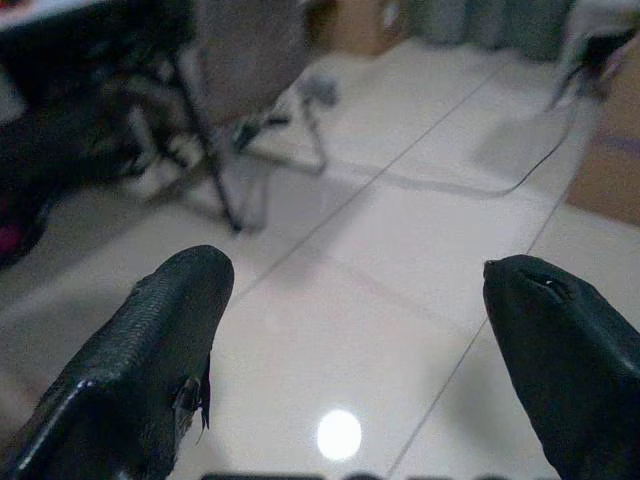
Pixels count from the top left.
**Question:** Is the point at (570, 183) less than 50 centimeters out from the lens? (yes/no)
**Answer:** No

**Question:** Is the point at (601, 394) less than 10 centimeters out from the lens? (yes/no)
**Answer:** Yes

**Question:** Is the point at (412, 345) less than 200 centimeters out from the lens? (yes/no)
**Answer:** Yes

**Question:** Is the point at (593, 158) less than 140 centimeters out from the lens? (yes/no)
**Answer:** Yes

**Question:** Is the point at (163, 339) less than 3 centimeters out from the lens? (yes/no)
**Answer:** No

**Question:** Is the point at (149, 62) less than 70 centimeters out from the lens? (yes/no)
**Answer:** No

